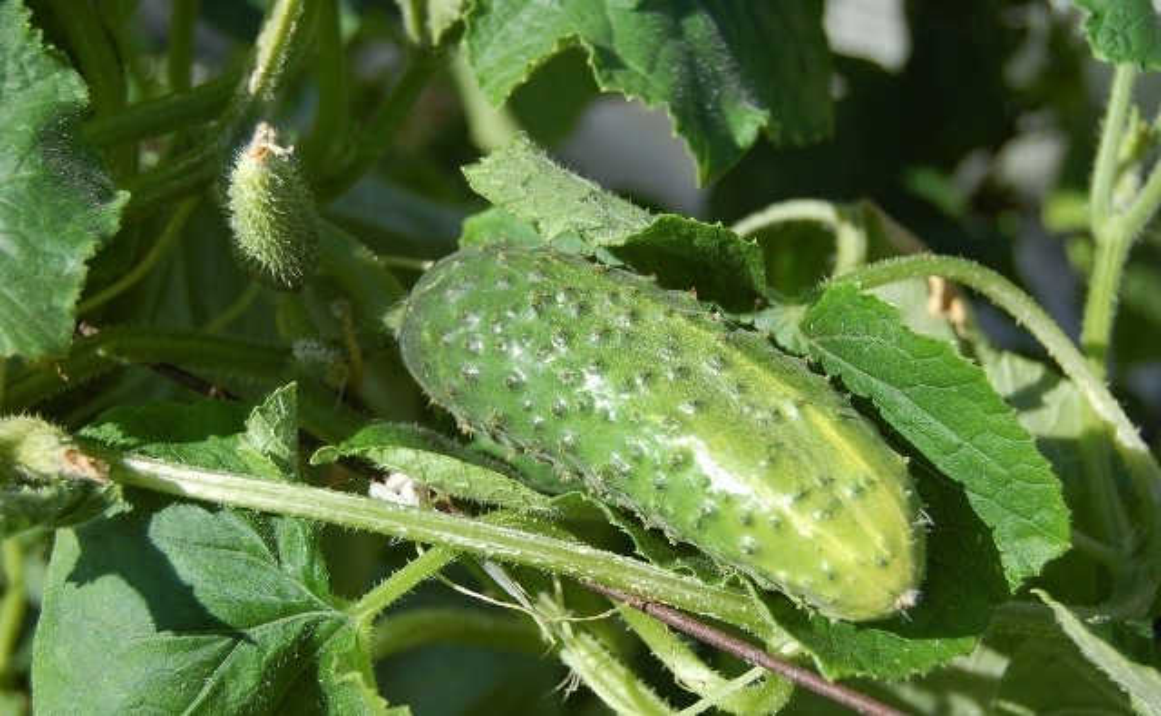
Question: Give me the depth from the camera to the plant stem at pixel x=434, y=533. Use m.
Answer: 0.437 meters

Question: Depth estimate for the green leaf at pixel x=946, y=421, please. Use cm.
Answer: 43.9 centimeters

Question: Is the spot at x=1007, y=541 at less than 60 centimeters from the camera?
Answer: yes

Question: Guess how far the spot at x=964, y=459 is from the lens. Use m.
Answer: 0.438 meters

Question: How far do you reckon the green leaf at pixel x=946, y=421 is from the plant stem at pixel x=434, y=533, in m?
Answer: 0.096 meters

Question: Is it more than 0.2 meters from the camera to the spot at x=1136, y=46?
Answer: yes

